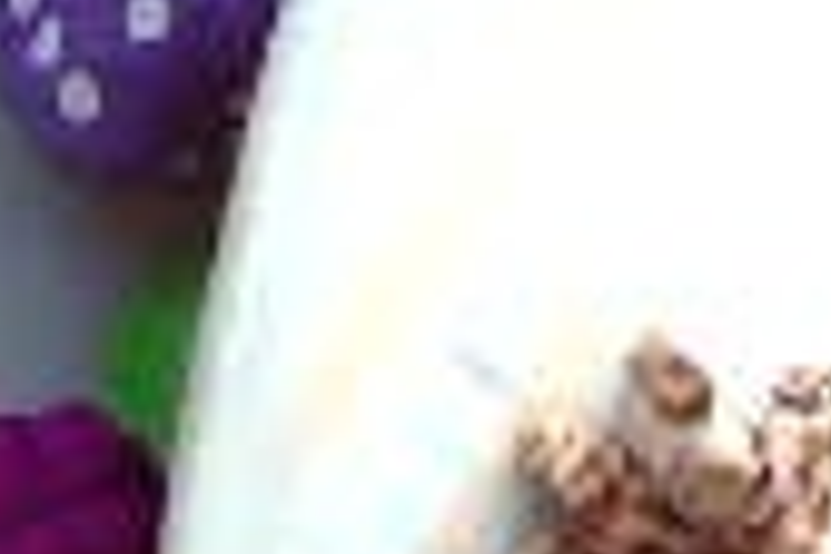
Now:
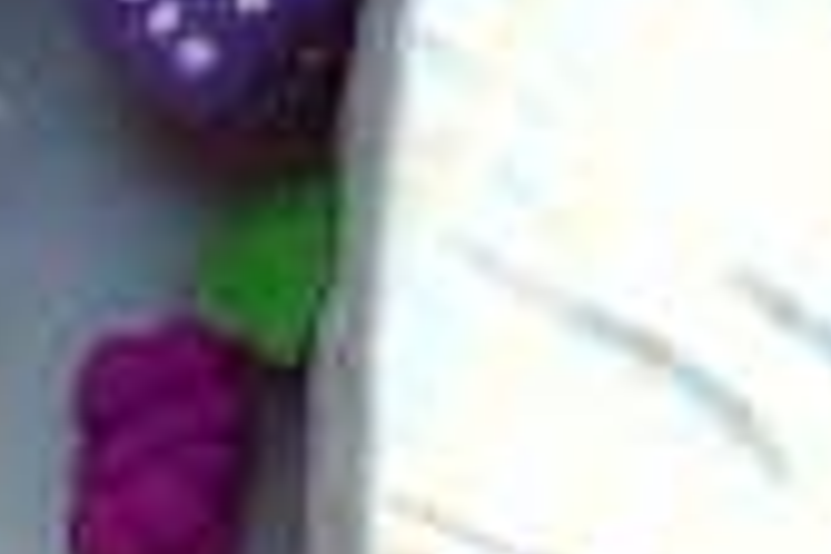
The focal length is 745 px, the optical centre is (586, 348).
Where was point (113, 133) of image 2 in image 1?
[27, 160]
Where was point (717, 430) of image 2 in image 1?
out of view
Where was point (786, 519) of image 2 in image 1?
out of view
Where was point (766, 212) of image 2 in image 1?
out of view
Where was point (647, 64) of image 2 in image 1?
[717, 140]
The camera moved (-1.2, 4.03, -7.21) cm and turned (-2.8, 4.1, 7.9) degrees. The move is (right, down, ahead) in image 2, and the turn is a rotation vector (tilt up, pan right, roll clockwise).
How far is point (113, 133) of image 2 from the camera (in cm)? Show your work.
Same point in image 1: (27, 160)
Lens distortion: too large to triangulate
Depth ≈ 24.8 cm
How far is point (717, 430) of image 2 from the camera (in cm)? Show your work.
Same point in image 1: out of view, so can't triangulate
Depth ≈ 37.4 cm
